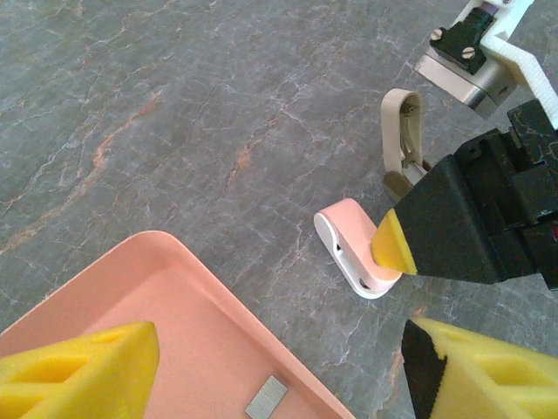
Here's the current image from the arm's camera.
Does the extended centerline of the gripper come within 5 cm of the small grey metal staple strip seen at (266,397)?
no

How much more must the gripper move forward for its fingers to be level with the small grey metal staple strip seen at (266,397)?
The small grey metal staple strip seen at (266,397): 5.6 cm.

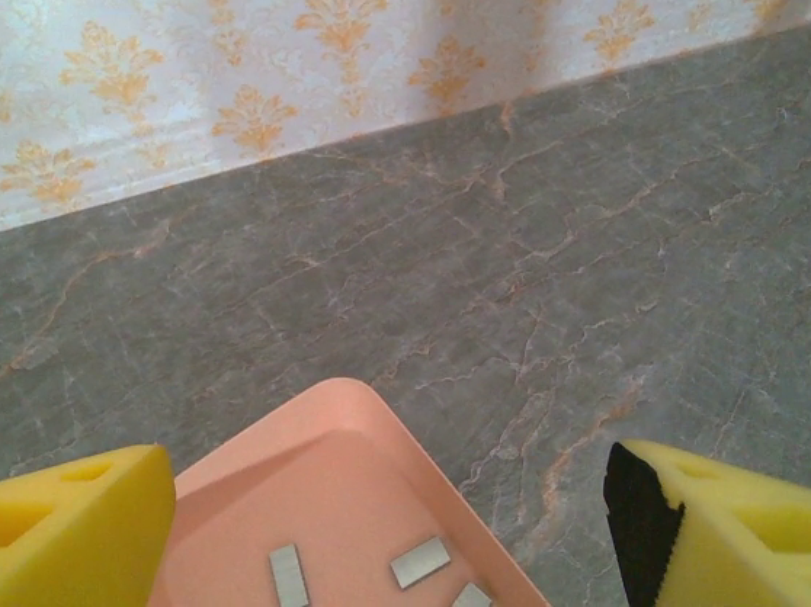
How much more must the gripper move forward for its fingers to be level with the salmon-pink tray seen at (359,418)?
The salmon-pink tray seen at (359,418): 15.2 cm.

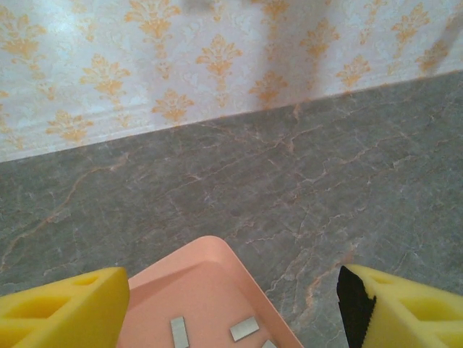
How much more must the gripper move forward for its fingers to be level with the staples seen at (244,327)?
The staples seen at (244,327): 10.1 cm.

